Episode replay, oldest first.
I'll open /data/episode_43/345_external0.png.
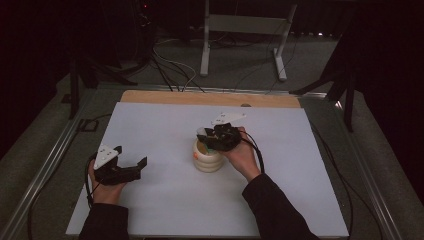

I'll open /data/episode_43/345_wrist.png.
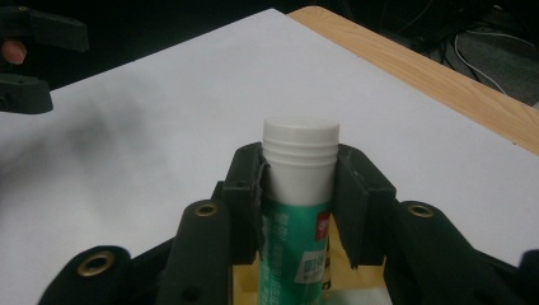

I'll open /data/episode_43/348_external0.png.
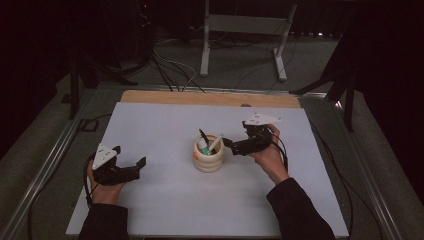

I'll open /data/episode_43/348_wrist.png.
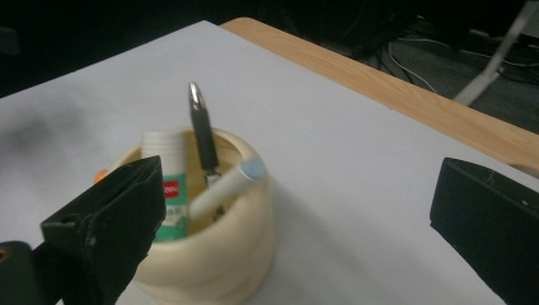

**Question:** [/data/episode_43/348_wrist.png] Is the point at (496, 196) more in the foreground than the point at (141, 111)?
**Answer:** Yes.

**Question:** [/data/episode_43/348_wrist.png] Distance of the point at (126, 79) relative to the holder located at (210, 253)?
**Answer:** 36.8 centimetres.

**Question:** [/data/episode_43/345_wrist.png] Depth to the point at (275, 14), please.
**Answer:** 46.4 centimetres.

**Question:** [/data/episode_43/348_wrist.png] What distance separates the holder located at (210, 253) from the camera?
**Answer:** 13.3 centimetres.

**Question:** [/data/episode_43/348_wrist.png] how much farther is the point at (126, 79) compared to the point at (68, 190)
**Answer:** 13.3 centimetres.

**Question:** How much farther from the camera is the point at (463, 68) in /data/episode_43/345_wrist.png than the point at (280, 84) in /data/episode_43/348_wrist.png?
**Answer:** 97.3 centimetres.

